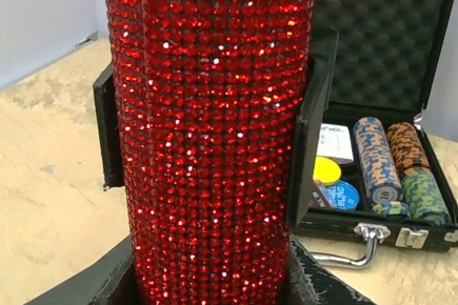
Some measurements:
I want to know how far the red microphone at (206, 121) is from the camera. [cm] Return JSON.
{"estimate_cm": 8.8}

